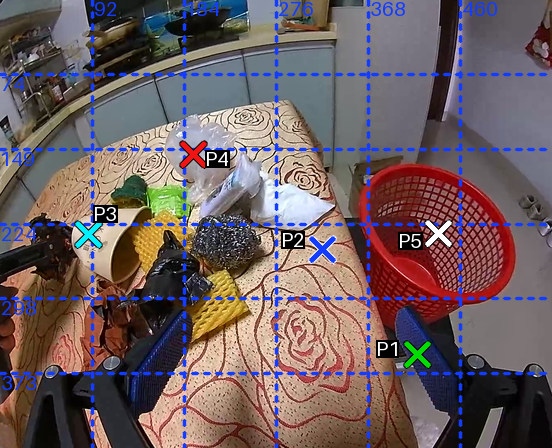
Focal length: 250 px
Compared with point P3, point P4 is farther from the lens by 5.9 centimeters.
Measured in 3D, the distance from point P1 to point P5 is 33.5 centimeters.
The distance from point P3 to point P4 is 15.2 centimeters.
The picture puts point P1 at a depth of 7.8 centimeters.
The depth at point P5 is 34.2 centimeters.
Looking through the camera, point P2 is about 22.3 centimeters away.
